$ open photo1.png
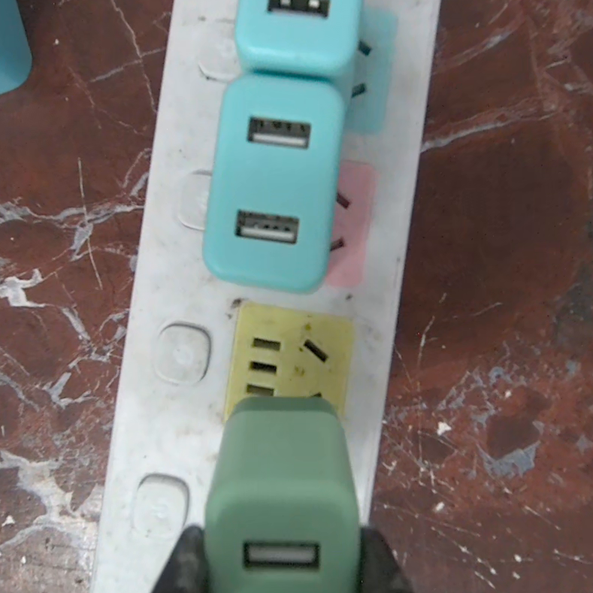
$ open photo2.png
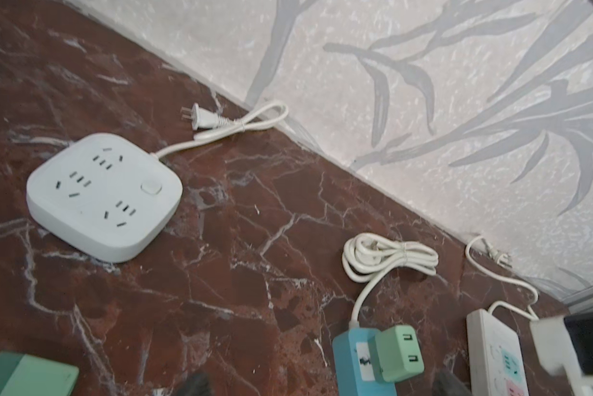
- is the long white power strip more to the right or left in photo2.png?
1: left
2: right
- 2
